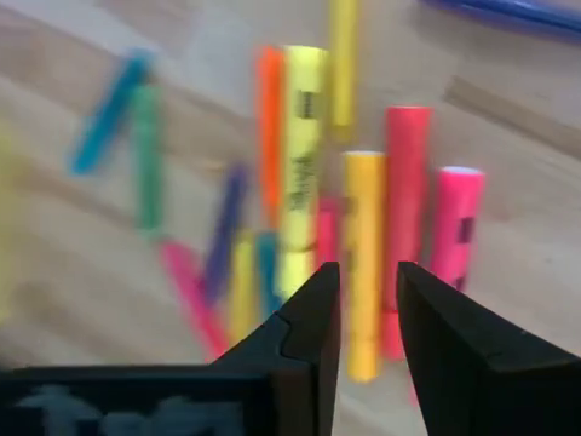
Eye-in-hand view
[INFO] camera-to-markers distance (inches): 7
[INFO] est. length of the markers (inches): 5
